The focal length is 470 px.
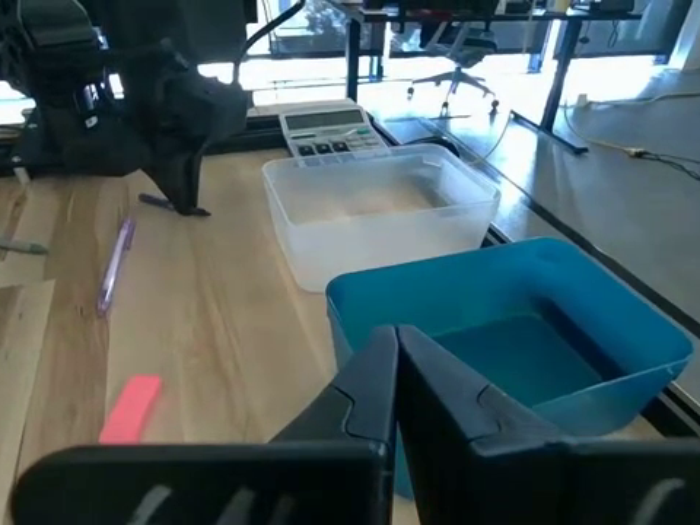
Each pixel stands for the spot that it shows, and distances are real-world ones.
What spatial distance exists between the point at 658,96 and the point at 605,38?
0.752 meters

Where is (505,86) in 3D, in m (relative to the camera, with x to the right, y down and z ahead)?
(1.152, -1.302, 3.486)

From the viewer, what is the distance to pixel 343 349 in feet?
0.872

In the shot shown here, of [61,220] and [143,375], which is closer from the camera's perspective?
[143,375]

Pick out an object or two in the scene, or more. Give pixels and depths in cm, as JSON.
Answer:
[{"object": "blue bin", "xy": [521, 328], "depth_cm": 35.2}]

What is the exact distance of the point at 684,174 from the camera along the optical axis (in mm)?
2647

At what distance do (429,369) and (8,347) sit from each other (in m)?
0.349

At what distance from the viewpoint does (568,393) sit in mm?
305

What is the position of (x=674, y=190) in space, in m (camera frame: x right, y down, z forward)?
(1.732, -0.385, 2.488)

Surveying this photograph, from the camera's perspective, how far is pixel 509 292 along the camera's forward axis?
0.352 meters

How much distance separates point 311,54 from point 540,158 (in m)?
1.807

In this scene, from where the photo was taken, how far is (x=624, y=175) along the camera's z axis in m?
2.607

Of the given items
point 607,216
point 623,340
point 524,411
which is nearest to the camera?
point 524,411

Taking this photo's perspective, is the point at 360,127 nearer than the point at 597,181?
Yes

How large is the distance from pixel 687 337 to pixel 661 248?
211.9 cm

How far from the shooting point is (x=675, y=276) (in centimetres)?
185.8

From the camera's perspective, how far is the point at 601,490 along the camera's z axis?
0.115 ft

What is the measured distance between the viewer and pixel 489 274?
1.109 ft
